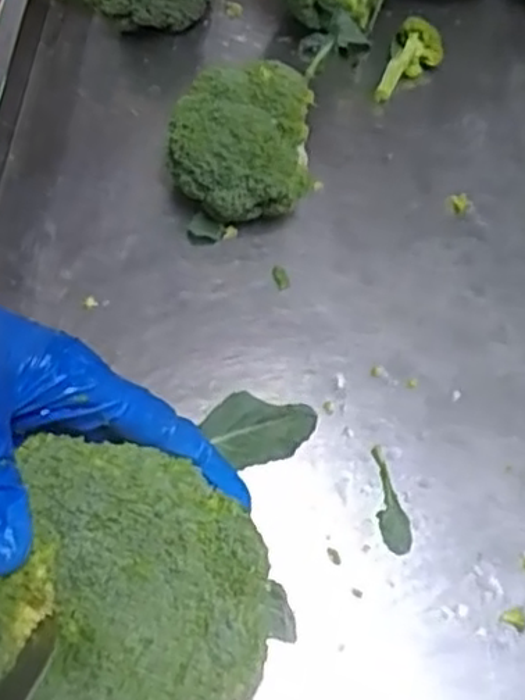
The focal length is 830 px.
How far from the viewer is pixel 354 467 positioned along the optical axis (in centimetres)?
52.0

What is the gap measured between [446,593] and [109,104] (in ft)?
1.362

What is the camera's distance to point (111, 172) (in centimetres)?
59.5

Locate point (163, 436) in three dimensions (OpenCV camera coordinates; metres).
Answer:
(-0.037, 0.032, 0.313)

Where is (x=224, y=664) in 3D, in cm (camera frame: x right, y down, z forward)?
(-1.3, 9.8, 27.8)

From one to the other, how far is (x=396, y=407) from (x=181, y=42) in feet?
1.145

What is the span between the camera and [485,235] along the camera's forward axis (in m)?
0.609

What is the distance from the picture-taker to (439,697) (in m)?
0.479

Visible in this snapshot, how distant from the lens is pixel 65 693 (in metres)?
0.258

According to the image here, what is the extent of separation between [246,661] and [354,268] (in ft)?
1.113

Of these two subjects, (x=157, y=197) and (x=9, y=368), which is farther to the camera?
(x=157, y=197)

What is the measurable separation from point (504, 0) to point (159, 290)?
0.421 meters

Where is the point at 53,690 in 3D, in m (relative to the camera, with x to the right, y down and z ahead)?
(-0.063, 0.100, 0.258)

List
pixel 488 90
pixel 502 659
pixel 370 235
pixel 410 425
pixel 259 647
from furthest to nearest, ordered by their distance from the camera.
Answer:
pixel 488 90 → pixel 370 235 → pixel 410 425 → pixel 502 659 → pixel 259 647

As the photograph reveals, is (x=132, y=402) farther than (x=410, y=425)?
No

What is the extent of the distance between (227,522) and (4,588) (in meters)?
0.075

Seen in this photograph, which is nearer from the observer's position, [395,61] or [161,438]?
[161,438]

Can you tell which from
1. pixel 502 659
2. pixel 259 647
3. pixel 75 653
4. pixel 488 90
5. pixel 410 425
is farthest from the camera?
pixel 488 90

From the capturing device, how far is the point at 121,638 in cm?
25.8

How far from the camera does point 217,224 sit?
0.575 metres

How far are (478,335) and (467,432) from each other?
6.8 centimetres

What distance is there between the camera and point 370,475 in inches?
20.46

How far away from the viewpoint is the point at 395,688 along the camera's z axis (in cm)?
47.7
